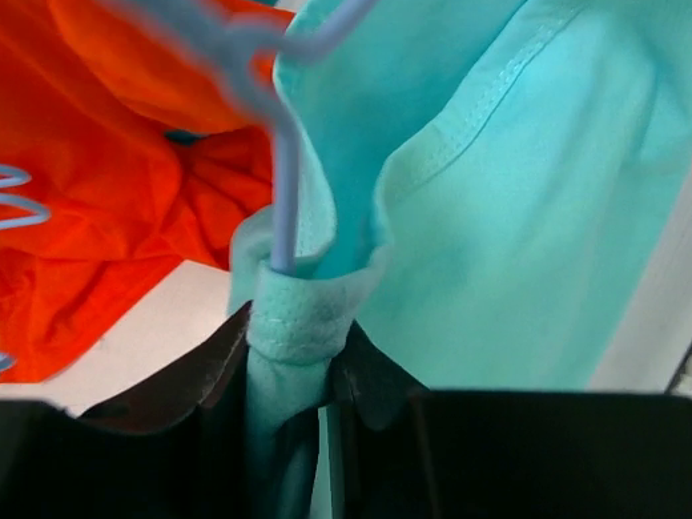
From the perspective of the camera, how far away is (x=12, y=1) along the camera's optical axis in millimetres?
211

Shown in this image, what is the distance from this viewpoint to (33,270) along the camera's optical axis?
49.6 centimetres

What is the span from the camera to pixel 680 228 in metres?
0.364

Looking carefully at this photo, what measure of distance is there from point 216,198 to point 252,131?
0.214 ft

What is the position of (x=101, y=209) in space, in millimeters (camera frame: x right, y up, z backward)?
(-216, 44, -444)

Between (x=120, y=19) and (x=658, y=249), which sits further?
(x=658, y=249)

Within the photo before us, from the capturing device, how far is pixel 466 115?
0.541ft

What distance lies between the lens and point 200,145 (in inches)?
17.39

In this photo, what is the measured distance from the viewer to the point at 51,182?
41.3 cm

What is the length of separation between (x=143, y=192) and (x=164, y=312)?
0.111 metres

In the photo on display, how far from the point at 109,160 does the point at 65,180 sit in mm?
51

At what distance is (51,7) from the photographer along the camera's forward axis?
0.215 m

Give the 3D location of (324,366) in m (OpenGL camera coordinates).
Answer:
(-0.004, -0.020, -0.096)

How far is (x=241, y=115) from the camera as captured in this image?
322mm

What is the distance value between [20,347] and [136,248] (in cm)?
16.6

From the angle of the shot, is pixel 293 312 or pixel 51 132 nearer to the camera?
pixel 293 312

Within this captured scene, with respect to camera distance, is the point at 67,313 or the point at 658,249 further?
the point at 67,313

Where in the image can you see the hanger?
(285, 200)
